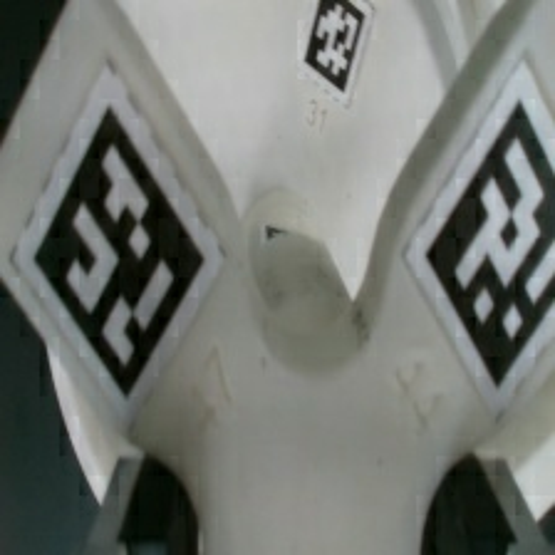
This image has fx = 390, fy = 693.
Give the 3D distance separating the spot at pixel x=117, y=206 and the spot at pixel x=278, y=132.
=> 12.1 centimetres
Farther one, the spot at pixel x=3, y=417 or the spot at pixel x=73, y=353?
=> the spot at pixel x=3, y=417
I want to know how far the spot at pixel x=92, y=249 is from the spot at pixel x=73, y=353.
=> 1.1 centimetres
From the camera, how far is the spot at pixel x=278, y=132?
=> 17.5 centimetres
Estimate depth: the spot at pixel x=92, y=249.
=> 6.1 centimetres
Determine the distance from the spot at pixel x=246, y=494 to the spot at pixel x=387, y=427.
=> 2.7 centimetres
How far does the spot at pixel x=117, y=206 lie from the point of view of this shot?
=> 6.0 centimetres
